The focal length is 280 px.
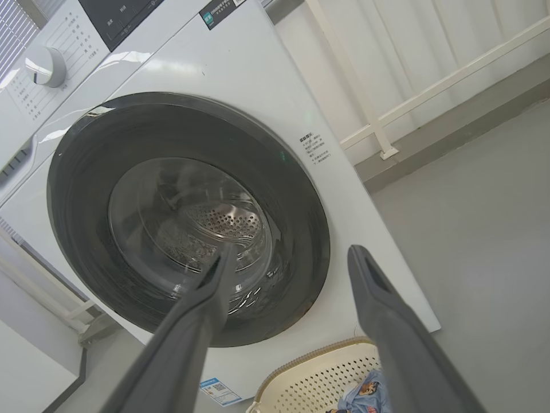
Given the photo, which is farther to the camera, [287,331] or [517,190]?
[517,190]

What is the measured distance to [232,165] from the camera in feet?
1.316

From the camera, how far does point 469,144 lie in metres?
1.030

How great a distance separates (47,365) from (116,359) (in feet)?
1.272

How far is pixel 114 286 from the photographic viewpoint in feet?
1.741

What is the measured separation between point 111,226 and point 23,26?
3.722ft

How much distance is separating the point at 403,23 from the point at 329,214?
3.202 feet

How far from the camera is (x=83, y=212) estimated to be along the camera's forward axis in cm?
46.6

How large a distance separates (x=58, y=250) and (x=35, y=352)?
1.210 metres

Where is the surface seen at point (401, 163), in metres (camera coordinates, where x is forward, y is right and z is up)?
(1.114, 0.500, 0.171)

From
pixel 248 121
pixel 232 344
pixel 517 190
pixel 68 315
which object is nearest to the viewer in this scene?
pixel 248 121

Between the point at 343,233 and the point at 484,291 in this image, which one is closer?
the point at 343,233

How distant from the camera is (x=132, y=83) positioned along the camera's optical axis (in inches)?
15.57

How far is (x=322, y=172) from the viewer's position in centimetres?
42.5

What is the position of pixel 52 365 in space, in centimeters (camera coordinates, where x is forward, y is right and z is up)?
(131.6, -103.8, -74.3)

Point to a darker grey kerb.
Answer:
(490, 108)

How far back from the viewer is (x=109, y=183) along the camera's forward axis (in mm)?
453

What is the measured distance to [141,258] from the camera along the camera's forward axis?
1.795ft
